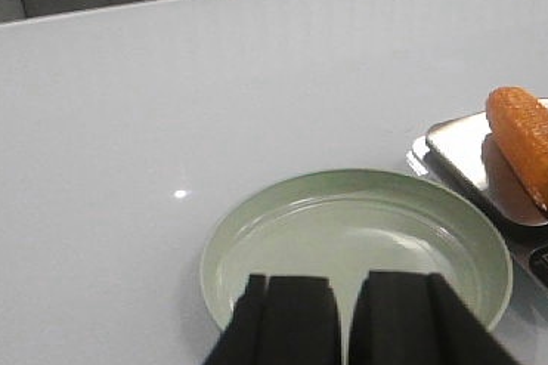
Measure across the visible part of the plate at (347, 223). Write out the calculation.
True size ≈ 19.7 cm
Edge pixels: (203, 257), (508, 257)
Size in the image = 508 - 203 = 305 px
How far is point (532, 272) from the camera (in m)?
0.46
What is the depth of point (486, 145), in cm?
55.7
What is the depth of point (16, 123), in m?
0.66
